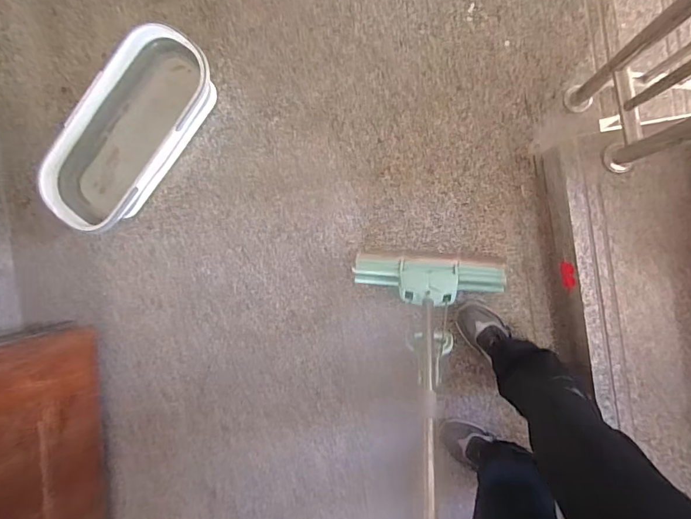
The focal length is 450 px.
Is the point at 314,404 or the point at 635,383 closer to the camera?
the point at 635,383

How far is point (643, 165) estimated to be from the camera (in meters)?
0.968

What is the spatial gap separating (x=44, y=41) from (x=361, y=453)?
1553 millimetres

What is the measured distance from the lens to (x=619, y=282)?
0.990 meters

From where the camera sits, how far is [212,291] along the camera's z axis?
51.65 inches

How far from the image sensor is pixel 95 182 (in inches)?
50.39

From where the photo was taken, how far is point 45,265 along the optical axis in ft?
4.533

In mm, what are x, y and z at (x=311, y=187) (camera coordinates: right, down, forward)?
(-93, -199, 1246)

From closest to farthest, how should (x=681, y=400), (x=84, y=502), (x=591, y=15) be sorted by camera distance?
(x=681, y=400) → (x=591, y=15) → (x=84, y=502)

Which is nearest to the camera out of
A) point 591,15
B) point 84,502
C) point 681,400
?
point 681,400

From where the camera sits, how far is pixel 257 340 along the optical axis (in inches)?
51.10

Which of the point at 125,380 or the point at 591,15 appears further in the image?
the point at 125,380

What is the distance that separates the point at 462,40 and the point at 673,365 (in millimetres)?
924

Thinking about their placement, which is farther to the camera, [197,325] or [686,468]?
[197,325]

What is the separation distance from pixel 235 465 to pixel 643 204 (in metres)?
1.273

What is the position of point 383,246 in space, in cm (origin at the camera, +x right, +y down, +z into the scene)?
(10.2, -3.5, 121.6)

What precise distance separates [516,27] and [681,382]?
0.930m

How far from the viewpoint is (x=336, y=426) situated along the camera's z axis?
1.285 meters

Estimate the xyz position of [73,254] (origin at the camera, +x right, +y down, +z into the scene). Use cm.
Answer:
(-82.2, -1.6, 137.3)

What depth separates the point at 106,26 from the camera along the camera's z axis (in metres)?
1.357

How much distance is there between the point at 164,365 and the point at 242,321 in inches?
11.44

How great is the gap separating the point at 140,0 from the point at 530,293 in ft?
4.569

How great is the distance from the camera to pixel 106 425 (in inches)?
55.03
